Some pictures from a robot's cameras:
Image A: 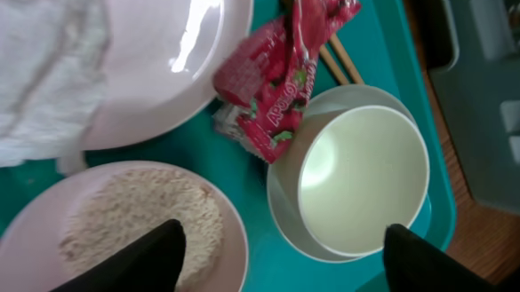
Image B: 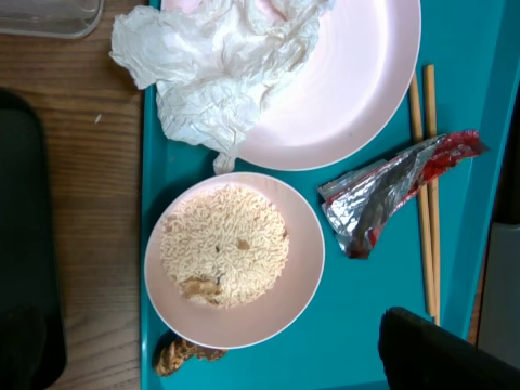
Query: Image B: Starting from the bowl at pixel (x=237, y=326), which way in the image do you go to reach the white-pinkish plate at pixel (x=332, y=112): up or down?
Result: Up
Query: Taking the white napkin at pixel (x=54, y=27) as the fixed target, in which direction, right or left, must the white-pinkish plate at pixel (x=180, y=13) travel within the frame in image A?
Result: Left
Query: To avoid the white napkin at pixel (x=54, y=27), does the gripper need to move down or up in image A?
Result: Down
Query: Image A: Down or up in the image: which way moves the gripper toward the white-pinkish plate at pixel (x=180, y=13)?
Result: Up
